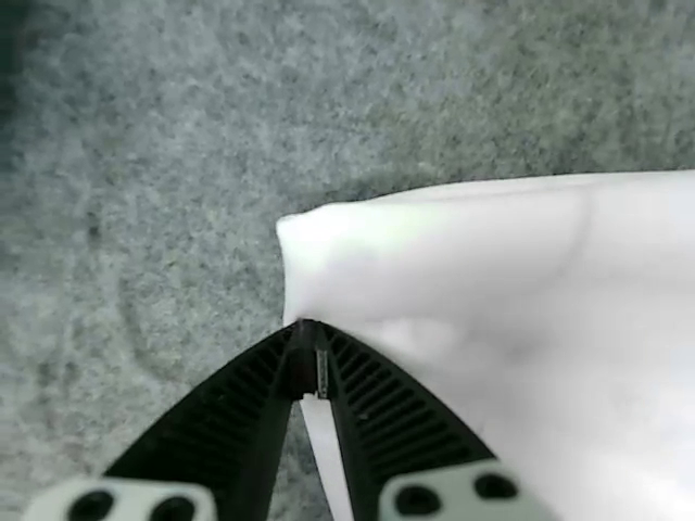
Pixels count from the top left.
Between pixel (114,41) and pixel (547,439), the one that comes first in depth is pixel (114,41).
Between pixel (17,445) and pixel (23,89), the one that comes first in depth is pixel (23,89).
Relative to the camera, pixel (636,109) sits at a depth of 120 mm.
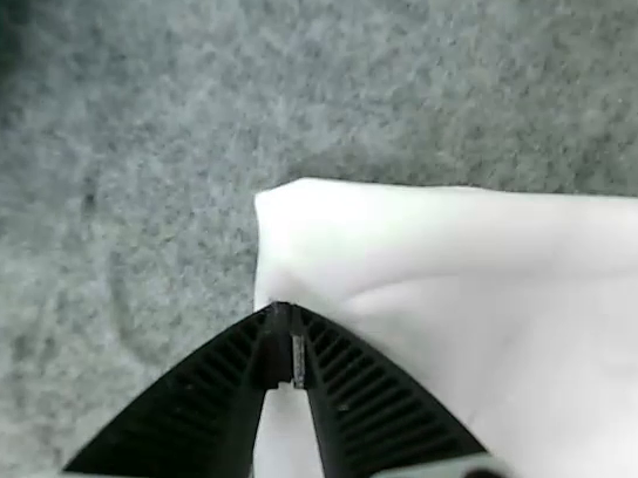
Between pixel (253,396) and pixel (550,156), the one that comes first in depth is pixel (253,396).
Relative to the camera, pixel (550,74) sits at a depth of 120 mm.
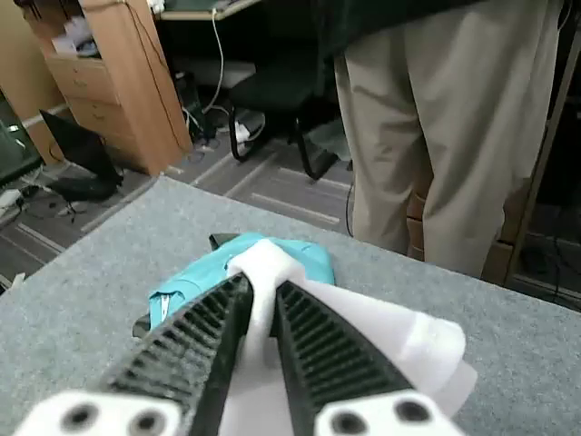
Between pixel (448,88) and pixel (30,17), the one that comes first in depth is pixel (448,88).
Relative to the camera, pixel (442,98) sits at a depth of 601 mm.
